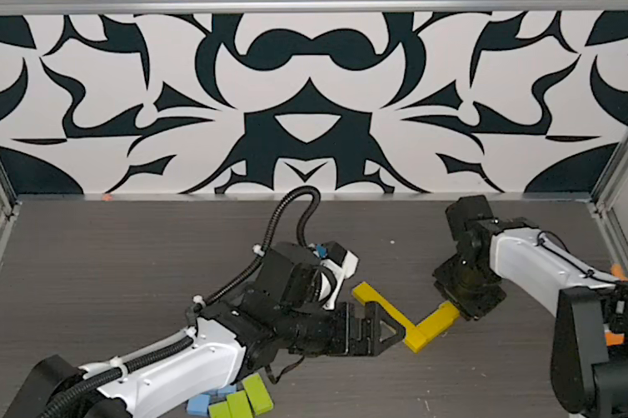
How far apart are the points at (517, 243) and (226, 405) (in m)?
0.471
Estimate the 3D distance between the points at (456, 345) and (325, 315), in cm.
35.1
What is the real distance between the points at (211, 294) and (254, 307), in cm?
5.1
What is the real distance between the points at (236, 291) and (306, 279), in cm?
8.3
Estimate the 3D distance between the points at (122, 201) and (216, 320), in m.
0.662
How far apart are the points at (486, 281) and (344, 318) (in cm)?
24.9
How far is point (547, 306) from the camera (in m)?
0.696
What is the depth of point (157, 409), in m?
0.549
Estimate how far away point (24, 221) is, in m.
1.223
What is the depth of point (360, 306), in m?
1.074
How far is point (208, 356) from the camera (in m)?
0.603
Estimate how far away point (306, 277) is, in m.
0.711
